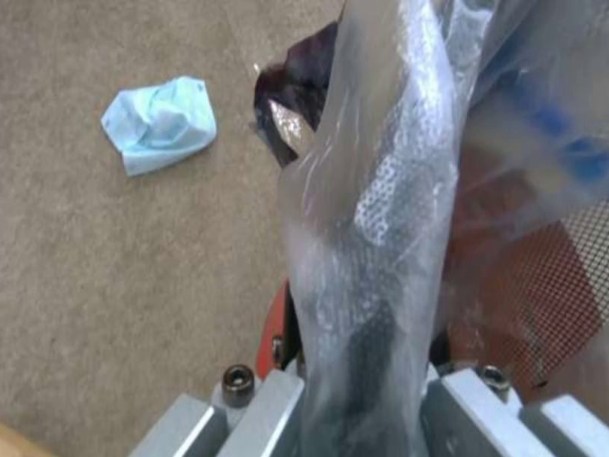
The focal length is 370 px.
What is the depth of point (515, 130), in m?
0.151
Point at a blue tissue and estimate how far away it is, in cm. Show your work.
Location: (159, 125)
Endpoints: (108, 139), (212, 108)
Size in pixels = sqrt((212 - 108)^2 + (139 - 108)^2) = 109 px
Physical size ≈ 12.3 cm
Depth = focal length * physical size / size in pixels = 370 * 12.3 / 109 = 41.8 cm
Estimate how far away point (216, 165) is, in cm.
43.9
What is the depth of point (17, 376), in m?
0.356
